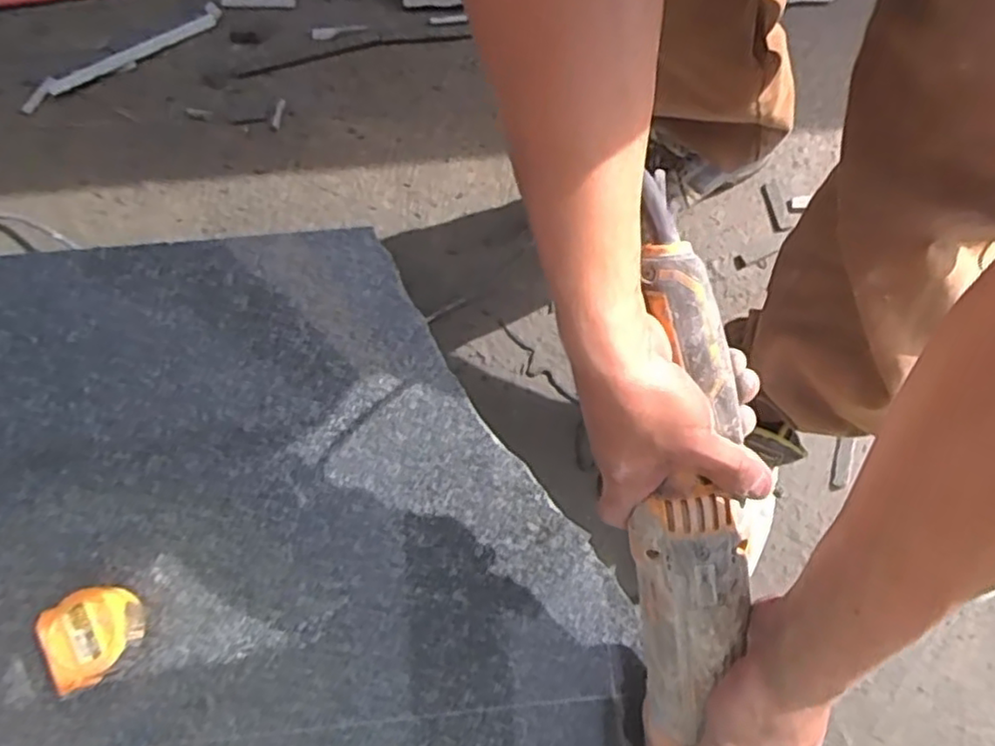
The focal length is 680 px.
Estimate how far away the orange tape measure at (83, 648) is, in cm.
46.9
